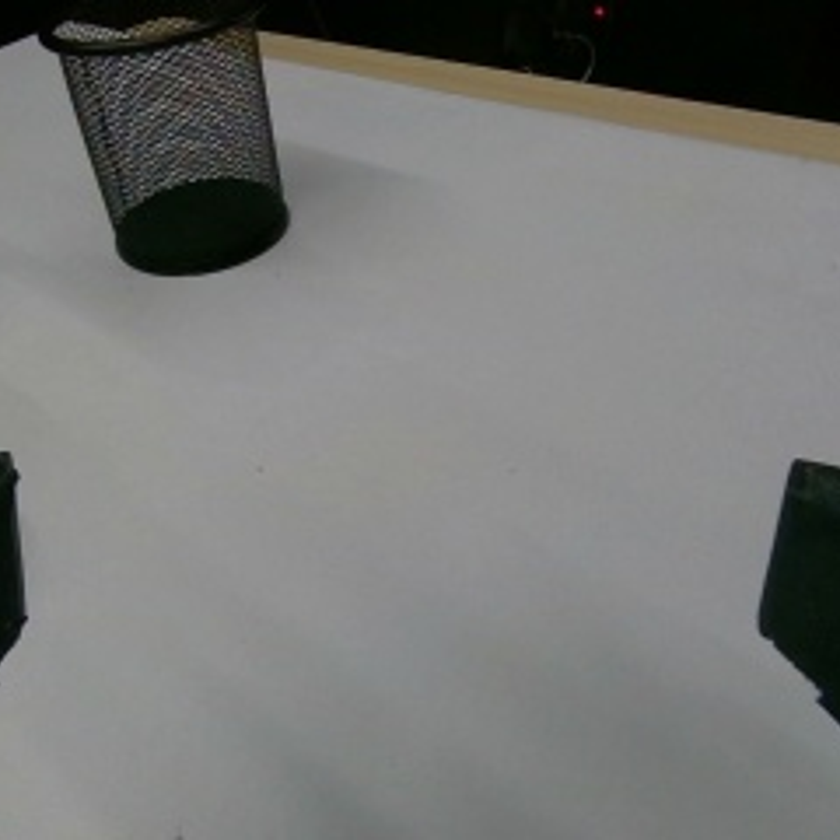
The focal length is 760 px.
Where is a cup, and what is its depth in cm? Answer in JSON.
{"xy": [162, 64], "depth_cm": 27.8}
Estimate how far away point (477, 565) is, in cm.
20.7
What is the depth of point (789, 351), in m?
0.252
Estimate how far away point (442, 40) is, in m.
1.394
